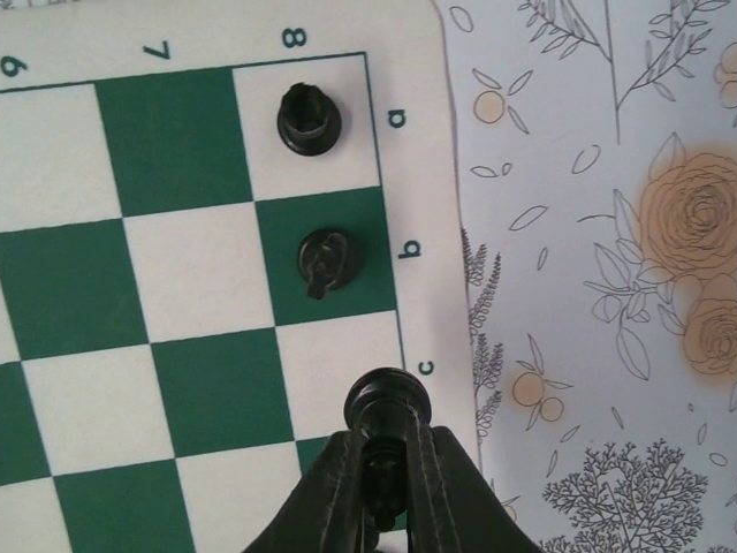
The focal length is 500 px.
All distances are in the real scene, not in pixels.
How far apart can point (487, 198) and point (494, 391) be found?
61mm

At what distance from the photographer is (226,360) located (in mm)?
149

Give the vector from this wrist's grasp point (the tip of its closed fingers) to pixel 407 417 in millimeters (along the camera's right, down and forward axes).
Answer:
(3, -6, 7)

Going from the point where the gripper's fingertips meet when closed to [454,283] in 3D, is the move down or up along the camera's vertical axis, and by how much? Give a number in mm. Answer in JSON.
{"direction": "up", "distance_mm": 32}

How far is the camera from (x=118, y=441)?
15.1cm

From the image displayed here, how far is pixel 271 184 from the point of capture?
5.59 inches

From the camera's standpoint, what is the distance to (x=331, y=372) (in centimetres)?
15.2

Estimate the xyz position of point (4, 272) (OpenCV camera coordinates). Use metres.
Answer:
(-0.103, -0.001, 0.141)

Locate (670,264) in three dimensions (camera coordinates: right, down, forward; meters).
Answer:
(0.097, -0.004, 0.154)

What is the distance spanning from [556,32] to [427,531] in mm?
138

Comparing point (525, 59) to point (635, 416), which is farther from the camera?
point (635, 416)

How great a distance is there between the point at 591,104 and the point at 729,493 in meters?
0.144

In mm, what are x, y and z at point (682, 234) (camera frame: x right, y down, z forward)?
(100, -13, 153)

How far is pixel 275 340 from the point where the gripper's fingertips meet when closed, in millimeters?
65

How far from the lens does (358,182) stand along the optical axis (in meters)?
0.143

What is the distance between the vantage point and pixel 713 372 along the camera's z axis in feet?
0.528

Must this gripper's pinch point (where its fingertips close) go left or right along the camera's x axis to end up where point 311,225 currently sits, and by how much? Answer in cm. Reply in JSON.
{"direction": "left", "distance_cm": 2.1}

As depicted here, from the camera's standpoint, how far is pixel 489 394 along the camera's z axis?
15.7 centimetres

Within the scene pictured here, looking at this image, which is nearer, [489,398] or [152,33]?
[152,33]

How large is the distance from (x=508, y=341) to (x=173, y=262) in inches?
4.09

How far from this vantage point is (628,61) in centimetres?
14.3

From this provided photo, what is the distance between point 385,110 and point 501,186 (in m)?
0.041

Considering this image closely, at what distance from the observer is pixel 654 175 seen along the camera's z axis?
0.149 metres

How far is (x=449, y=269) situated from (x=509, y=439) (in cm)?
6.1
